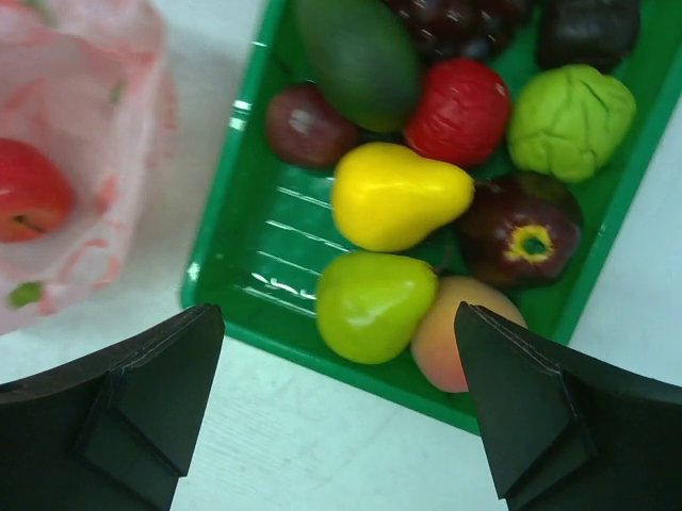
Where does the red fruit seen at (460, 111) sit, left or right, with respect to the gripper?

right

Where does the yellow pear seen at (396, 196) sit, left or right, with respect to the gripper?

right

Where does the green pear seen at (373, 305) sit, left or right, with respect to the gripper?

right

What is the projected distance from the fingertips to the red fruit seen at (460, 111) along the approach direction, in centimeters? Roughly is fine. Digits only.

14

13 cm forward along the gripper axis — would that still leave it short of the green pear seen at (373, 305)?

no

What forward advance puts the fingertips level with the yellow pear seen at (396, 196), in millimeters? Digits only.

99

